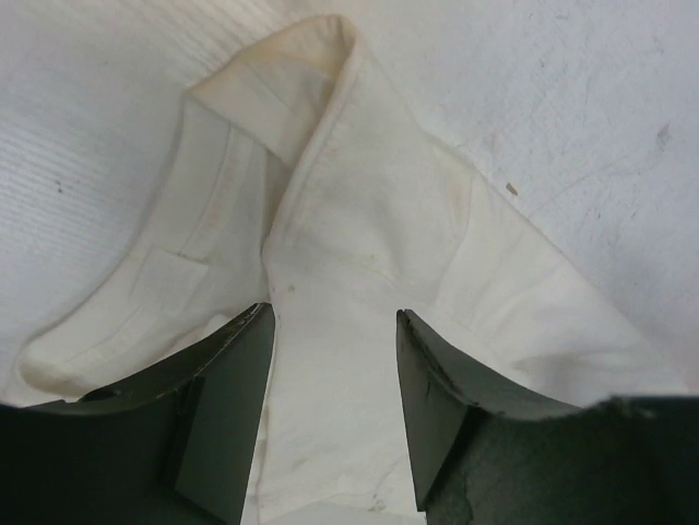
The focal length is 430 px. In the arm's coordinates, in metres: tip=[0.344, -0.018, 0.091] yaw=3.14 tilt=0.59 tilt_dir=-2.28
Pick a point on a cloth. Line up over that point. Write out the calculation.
Cloth: at (309, 199)
Spot straight below the gripper: (276, 239)
Error right in the picture ≈ 0.018 m
Error up in the picture ≈ 0.019 m
Picture right, in the arm's axes = (cos(yaw), sin(yaw)) = (cos(3.14), sin(3.14)) = (-1.000, 0.002)
Picture up, in the arm's axes = (-sin(yaw), cos(yaw)) = (-0.002, -1.000)
Move = error right · picture right + error up · picture up = 0.018 · (-1.000, 0.002) + 0.019 · (-0.002, -1.000) = (-0.018, -0.019) m
New position = tip + move = (0.344, -0.018) + (-0.018, -0.019) = (0.326, -0.037) m
Length of the move = √((-0.018)² + (-0.019)²) = 0.026 m
Lined up to begin with (within 0.02 m)? 0.026 ≥ 0.02, so no
